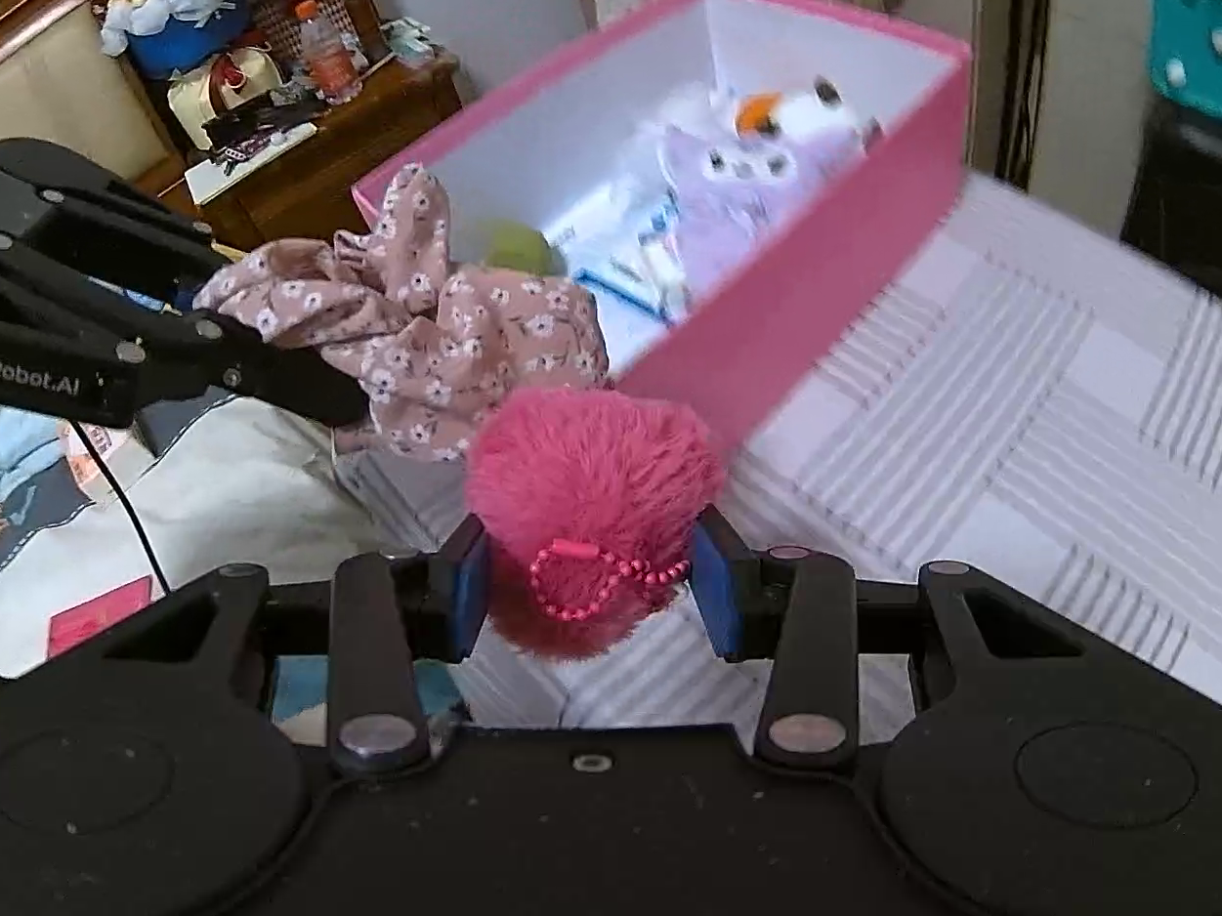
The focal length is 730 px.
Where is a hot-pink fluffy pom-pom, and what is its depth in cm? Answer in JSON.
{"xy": [589, 487], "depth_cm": 14.1}
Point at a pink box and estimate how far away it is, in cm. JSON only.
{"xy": [529, 148], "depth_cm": 41.8}
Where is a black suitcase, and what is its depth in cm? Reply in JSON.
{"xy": [1207, 214], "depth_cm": 60.3}
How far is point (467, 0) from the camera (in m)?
1.36
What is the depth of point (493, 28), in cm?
142.7
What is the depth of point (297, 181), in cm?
101.5
